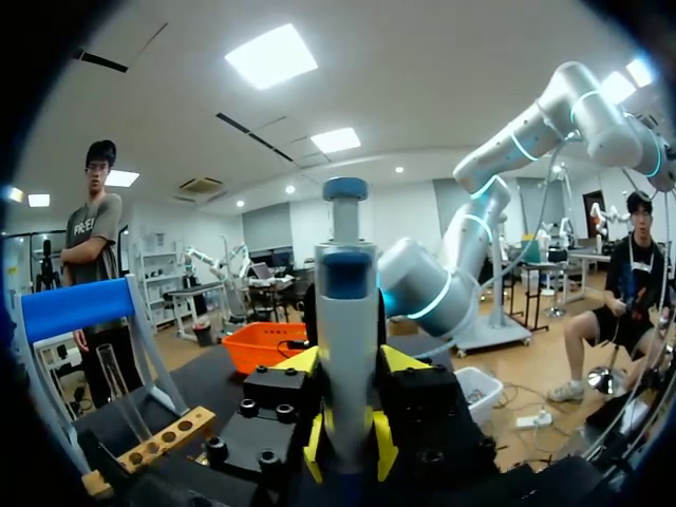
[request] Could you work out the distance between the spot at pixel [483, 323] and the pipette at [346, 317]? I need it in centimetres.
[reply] 250.5 centimetres.
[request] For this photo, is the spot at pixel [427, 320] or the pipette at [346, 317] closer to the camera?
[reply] The pipette at [346, 317].
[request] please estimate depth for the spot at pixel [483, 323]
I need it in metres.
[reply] 2.032 metres.
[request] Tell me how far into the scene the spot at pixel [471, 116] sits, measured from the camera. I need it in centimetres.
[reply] 215.6 centimetres.
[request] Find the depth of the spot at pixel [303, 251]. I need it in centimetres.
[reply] 562.5 centimetres.
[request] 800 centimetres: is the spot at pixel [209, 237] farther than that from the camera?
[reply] No.
